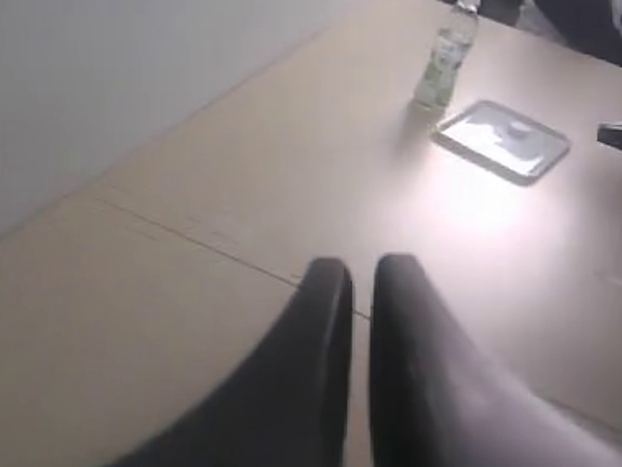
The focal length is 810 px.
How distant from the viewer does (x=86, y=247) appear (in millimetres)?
879

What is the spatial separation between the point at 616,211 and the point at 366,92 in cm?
45.2

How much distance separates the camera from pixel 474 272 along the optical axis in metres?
0.997

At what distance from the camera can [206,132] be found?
113.3 cm

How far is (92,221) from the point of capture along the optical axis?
0.917 metres

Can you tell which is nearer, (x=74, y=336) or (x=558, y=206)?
(x=74, y=336)

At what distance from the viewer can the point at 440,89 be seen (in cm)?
135.7

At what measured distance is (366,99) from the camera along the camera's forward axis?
134.2cm

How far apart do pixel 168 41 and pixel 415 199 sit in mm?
397

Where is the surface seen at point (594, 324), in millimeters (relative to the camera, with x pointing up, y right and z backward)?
(-108, 336, -961)

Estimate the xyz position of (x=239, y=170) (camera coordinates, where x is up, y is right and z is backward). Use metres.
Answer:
(0.083, -0.094, -1.071)

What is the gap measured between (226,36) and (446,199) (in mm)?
376

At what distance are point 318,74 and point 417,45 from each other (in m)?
0.330

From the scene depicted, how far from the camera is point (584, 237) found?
3.686 feet

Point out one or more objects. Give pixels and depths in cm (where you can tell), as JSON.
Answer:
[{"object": "small bottle", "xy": [448, 51], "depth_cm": 131.7}, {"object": "flat clear tray", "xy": [502, 138]}]

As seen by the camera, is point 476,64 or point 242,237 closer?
point 242,237

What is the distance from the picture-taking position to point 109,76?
0.855 meters

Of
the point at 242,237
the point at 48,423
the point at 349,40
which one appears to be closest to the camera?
the point at 48,423
